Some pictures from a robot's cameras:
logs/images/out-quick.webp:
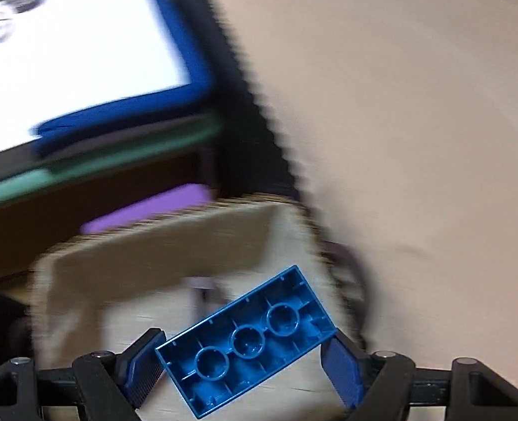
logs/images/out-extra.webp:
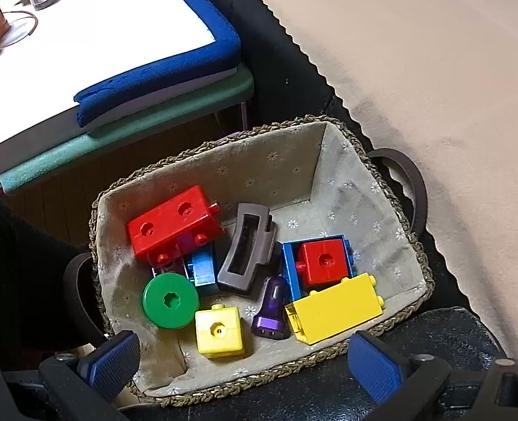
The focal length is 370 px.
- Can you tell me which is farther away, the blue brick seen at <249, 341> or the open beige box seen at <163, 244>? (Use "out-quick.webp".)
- I think the open beige box.
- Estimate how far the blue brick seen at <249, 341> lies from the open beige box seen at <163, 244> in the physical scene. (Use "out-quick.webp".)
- My estimate is 20.7 cm.
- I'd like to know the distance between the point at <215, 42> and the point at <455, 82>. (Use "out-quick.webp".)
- Looks like 27.3 cm.
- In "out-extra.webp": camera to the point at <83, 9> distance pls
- 53.0 cm from the camera.
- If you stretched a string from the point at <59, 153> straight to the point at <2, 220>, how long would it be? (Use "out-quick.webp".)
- Roughly 16.0 cm in a straight line.
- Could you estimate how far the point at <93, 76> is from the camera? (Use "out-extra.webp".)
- 42.0 cm or so.
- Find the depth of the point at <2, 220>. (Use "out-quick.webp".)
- The depth is 44.4 cm.
